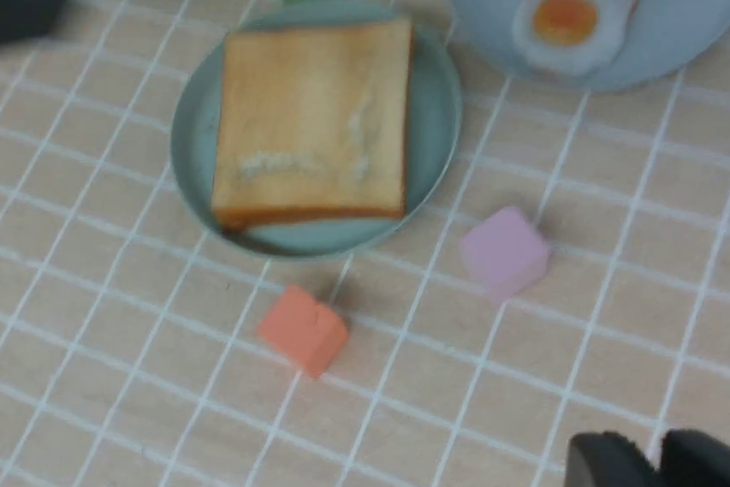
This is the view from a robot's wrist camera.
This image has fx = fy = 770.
[request] I need the orange-red cube @ (304, 329) at the pink cube @ (505, 252). Do I move it left or right in the picture?
a) left
b) right
[reply] b) right
[request] With the gripper fingers opening to 10 cm, is the pink cube @ (505, 252) narrow enough to fit between them?
a) Yes
b) No
[reply] a) Yes
[request] To reach the plate @ (436, 112), which vertical direction in the picture must the orange-red cube @ (304, 329) travel?
a) down
b) up
[reply] b) up
[request] quick one: in the image, would the orange-red cube @ (304, 329) go down or up to get to the pink cube @ (505, 252)?
a) up
b) down
[reply] a) up
